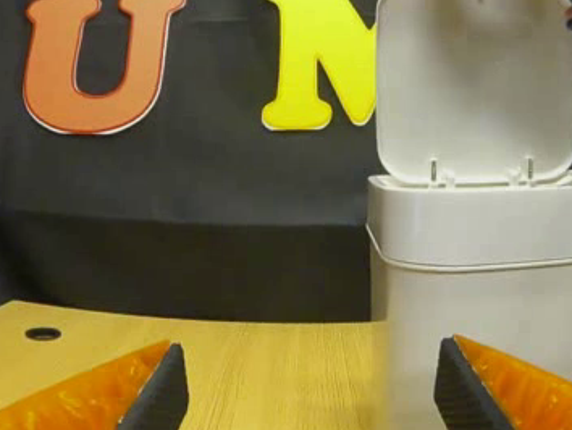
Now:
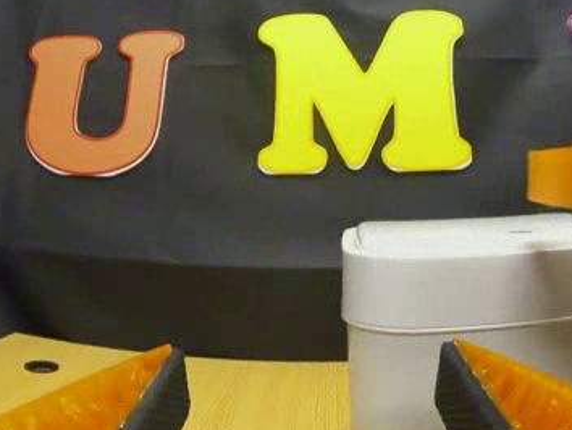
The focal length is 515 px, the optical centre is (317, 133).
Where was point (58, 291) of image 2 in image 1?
[58, 254]
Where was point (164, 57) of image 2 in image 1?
[165, 14]
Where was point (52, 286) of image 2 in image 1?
[51, 249]
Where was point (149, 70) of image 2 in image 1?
[150, 27]
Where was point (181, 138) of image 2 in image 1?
[183, 94]
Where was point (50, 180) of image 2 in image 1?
[49, 139]
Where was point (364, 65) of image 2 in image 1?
[368, 21]
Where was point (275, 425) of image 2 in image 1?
[287, 384]
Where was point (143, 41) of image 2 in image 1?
out of view
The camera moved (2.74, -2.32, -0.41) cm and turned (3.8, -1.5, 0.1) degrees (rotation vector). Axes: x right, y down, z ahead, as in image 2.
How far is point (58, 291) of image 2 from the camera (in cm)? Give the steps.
Same point in image 1: (58, 254)
Lens distortion: too large to triangulate
Depth ≈ 74.8 cm
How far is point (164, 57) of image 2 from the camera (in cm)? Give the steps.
Same point in image 1: (165, 14)
Lens distortion: too large to triangulate
Depth ≈ 82.5 cm
